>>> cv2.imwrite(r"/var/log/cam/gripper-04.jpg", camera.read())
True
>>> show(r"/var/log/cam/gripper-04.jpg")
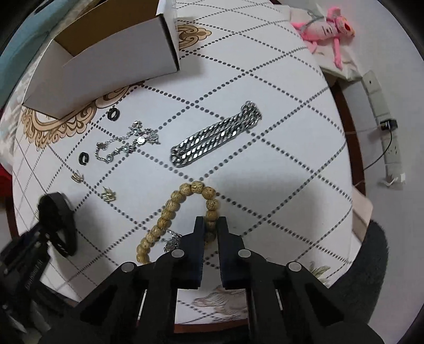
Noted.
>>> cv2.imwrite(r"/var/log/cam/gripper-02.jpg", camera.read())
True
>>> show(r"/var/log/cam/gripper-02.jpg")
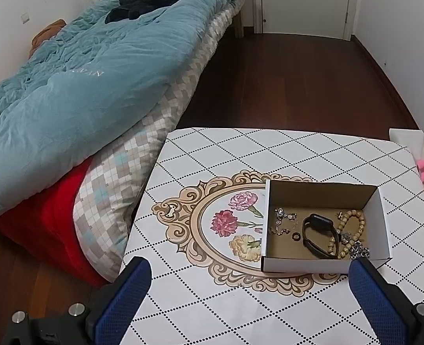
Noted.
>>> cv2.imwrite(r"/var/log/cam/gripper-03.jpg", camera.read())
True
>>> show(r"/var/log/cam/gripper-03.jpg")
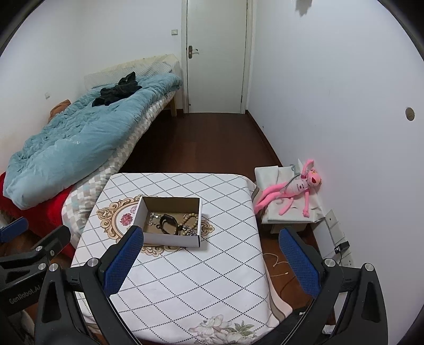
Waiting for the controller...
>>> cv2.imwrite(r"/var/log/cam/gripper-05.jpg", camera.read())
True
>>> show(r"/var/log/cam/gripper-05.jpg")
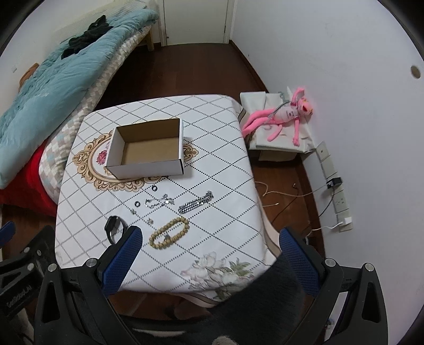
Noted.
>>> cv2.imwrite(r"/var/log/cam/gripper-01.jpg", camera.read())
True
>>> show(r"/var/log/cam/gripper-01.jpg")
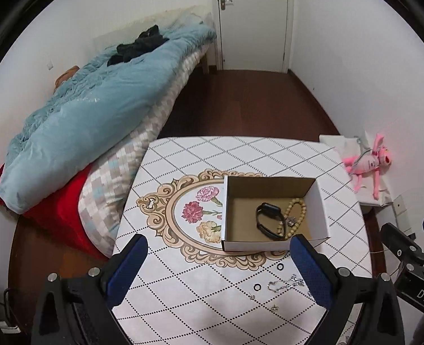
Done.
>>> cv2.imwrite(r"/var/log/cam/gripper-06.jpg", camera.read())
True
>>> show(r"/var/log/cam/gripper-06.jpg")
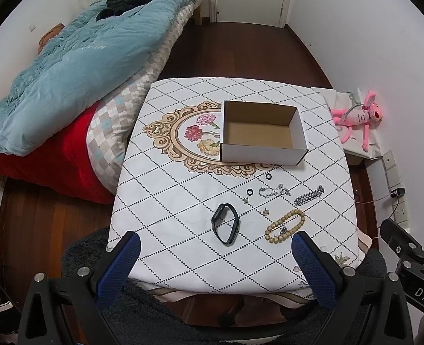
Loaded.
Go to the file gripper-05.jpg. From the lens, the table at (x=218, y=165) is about 16 inches away.
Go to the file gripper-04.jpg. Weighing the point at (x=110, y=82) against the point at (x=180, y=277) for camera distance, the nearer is the point at (x=180, y=277).
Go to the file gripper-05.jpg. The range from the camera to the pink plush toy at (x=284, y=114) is 30 inches.
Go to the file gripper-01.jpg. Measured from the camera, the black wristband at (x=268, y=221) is 13 inches away.
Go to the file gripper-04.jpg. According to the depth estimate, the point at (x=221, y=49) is 5 inches from the camera.
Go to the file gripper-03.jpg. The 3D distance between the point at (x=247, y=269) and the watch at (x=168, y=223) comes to 10 inches.
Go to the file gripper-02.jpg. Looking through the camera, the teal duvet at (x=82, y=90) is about 17 inches away.
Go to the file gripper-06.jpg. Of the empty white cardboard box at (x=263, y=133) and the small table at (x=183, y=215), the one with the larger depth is the empty white cardboard box.
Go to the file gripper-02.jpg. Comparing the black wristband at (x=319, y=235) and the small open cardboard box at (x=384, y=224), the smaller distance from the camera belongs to the small open cardboard box.
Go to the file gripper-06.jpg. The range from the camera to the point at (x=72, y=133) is 15 inches.
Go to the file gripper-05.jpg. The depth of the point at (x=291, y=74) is 30 inches.
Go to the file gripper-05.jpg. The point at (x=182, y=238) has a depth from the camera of 13 inches.
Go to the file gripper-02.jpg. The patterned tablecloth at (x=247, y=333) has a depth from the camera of 11 inches.
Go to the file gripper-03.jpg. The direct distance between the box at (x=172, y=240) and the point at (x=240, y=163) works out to 45 inches.
